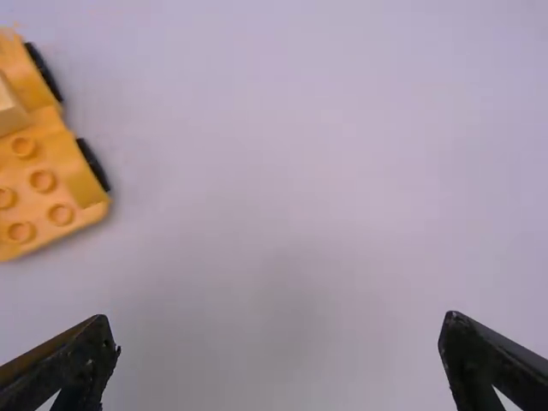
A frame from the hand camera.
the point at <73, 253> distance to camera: 0.157 m
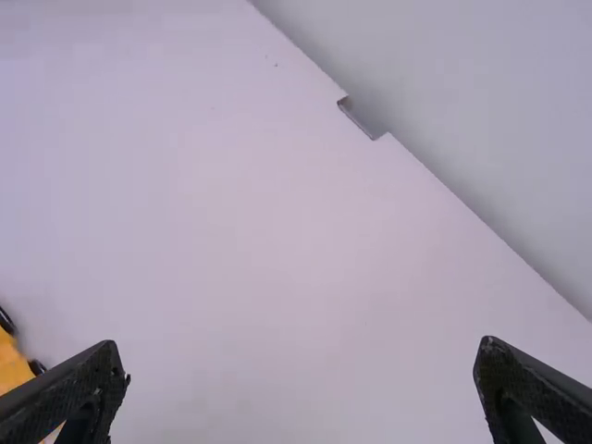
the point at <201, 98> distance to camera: 0.363 m
